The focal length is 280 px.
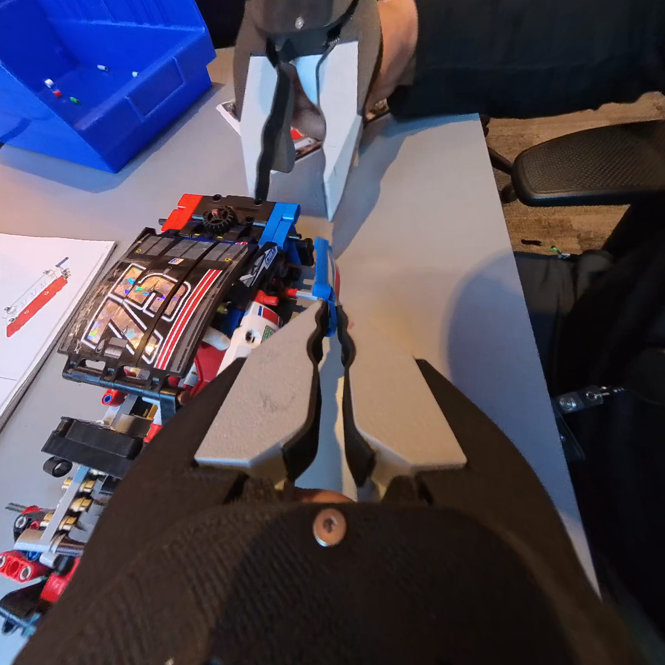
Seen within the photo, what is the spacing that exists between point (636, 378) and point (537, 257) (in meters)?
0.192

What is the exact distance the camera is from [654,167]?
0.244 meters

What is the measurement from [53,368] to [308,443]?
24.2 cm

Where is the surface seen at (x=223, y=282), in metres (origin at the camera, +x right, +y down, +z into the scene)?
(-0.054, -0.025, 0.139)

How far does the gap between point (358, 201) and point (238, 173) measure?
0.132 metres

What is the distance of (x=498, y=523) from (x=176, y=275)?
0.519 ft

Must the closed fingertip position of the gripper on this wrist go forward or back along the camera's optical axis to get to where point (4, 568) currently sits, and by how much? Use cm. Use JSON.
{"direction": "back", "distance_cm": 2.4}

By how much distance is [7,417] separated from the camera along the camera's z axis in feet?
0.637

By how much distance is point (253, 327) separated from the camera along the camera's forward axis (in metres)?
0.149

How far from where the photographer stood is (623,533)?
6.78 inches

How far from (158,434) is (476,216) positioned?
25.4 cm

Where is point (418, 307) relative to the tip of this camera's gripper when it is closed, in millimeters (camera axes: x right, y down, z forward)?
(61, -3, 45)

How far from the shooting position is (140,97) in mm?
285

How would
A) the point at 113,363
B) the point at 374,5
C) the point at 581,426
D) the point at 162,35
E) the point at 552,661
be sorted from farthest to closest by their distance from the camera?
1. the point at 162,35
2. the point at 581,426
3. the point at 374,5
4. the point at 113,363
5. the point at 552,661

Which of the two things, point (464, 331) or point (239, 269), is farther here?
point (464, 331)

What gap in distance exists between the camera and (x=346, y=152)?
18.2 cm

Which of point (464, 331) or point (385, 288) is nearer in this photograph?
point (464, 331)

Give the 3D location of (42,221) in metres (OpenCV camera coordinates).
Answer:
(-0.295, -0.113, 0.284)

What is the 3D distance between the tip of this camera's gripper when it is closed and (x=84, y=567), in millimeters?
125

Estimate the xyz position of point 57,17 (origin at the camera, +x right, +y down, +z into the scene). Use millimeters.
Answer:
(-380, -434, 385)

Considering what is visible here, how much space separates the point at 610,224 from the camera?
1.008m

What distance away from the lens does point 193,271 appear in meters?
0.145

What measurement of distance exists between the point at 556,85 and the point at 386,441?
1.197ft

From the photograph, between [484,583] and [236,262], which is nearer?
[484,583]

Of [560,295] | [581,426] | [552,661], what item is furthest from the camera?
[560,295]

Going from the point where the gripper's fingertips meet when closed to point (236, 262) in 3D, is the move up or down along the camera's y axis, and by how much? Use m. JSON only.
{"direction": "up", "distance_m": 0.022}

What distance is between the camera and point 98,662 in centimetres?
3.7
